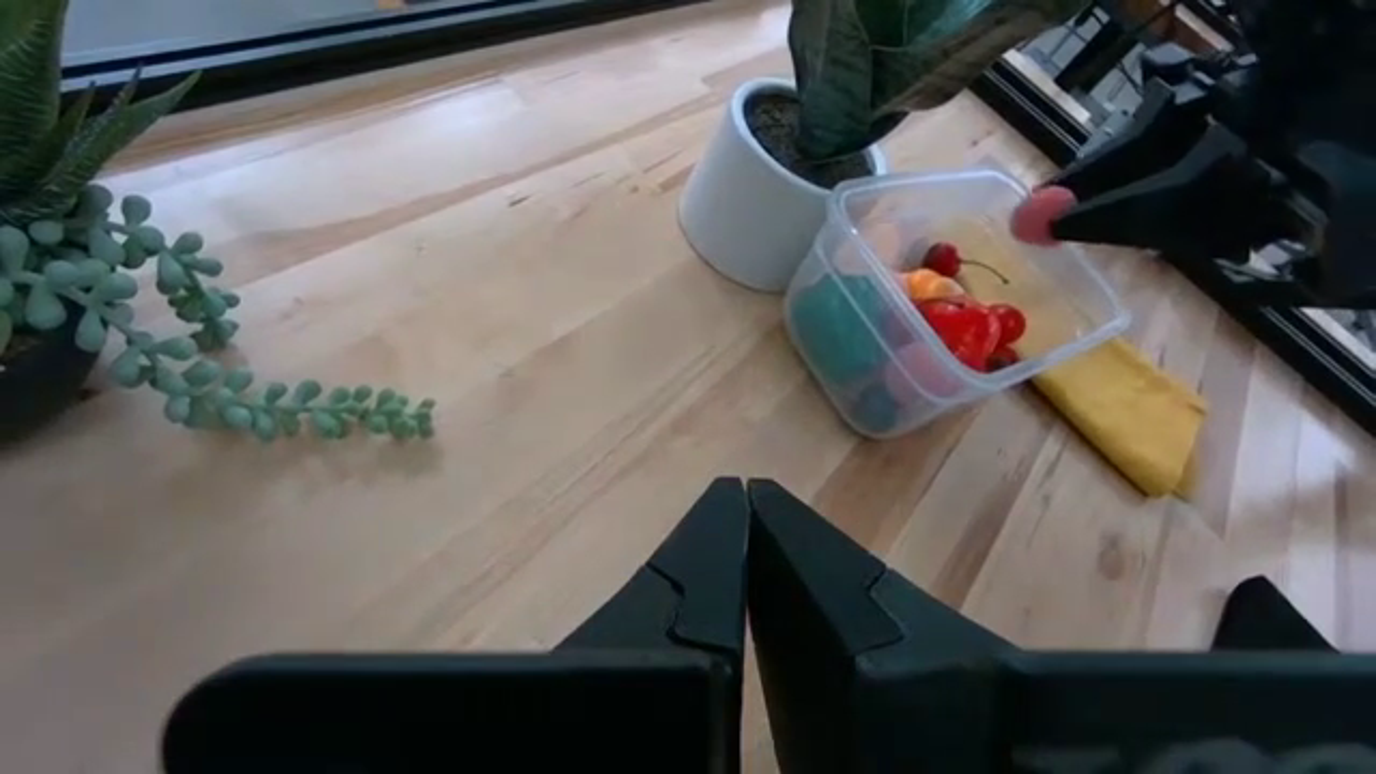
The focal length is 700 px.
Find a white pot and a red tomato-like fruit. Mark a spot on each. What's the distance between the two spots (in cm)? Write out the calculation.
White pot: pixel (753, 211), depth ≈ 36.0 cm
Red tomato-like fruit: pixel (962, 321), depth ≈ 36.9 cm
Offset in the image plane ≈ 12.4 cm
Depth offset = 36.9 - 36.0 = 0.9 cm
Straight-line distance = √(offset in the image plane² + depth offset²) = √(12.4² + 0.9²) = 12.4 cm
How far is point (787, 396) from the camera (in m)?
0.365
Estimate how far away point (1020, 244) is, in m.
0.420
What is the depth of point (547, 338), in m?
0.324
